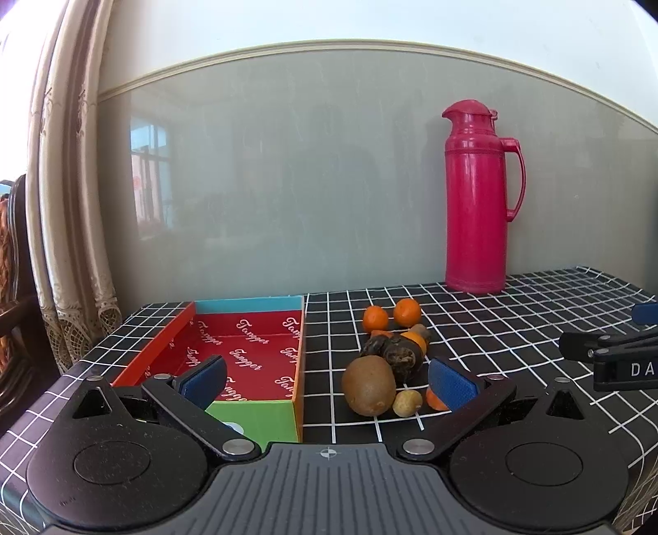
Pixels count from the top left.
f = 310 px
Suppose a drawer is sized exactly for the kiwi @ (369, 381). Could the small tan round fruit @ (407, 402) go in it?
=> yes
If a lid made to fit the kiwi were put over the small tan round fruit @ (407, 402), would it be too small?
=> no
